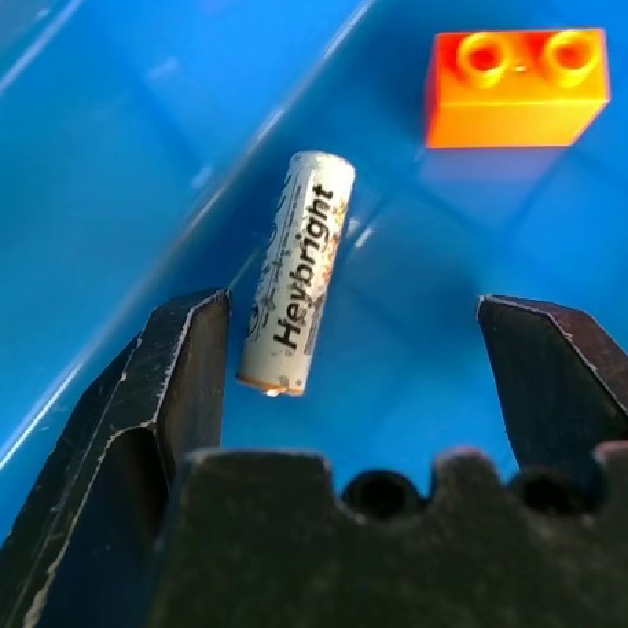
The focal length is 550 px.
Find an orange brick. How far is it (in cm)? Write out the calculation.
Position in the image: (517, 87)
Edges: (516, 30), (518, 147)
Apparent size = √((518 − 516)² + (147 − 30)²) = 117 px
Physical size ≈ 2.4 cm
Depth = focal length × physical size / apparent size = 550 × 2.4 / 117 = 11.3 cm
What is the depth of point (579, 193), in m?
0.119
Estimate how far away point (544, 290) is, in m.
0.115
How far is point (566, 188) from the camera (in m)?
0.120
